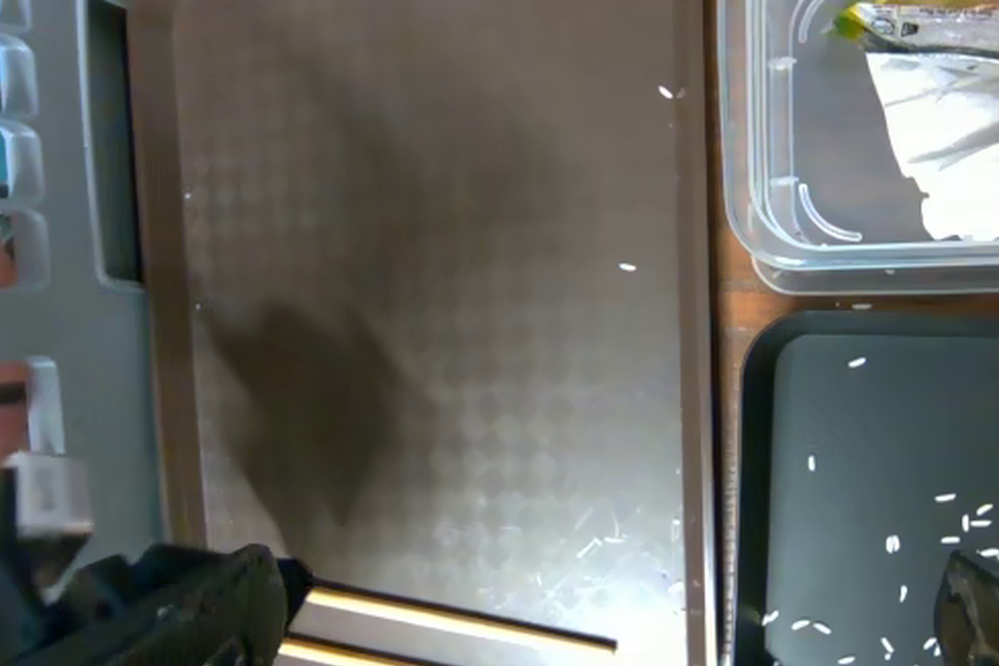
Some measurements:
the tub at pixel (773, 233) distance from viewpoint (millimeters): 267
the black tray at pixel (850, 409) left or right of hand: right
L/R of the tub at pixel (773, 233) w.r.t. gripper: right
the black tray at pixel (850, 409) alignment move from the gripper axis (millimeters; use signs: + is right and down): [99, 55]
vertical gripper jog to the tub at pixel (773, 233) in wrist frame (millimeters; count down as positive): -8
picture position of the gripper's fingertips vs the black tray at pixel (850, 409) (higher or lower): lower
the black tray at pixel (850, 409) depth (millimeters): 264
